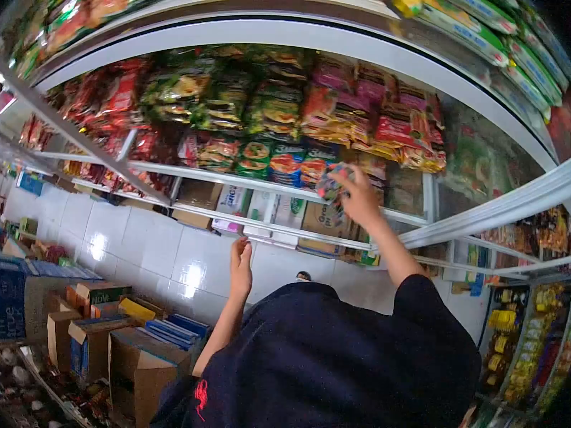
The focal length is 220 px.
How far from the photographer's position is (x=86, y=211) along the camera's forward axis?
1273mm

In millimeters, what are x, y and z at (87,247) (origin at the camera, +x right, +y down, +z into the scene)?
(-1543, 266, 1183)

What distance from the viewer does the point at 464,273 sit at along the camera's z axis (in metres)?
1.00

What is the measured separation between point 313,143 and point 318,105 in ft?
0.91

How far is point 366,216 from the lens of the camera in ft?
1.30

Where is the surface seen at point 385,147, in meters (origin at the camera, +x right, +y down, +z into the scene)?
(0.241, -0.159, 0.471)

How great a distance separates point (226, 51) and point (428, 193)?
593 mm

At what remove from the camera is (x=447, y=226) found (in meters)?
0.41

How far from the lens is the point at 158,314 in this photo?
954 millimetres

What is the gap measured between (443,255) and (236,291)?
44.45 inches

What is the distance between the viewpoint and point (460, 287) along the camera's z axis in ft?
3.83

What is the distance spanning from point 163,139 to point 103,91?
1.231ft

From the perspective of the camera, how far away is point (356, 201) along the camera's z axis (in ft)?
1.32

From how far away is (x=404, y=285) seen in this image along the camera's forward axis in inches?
13.11

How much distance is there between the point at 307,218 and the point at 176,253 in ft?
2.90

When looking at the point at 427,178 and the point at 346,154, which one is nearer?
the point at 427,178

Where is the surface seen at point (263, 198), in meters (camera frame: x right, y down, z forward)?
(-0.101, -0.069, 0.998)

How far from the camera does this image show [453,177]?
43.5 centimetres

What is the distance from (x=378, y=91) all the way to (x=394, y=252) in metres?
0.36
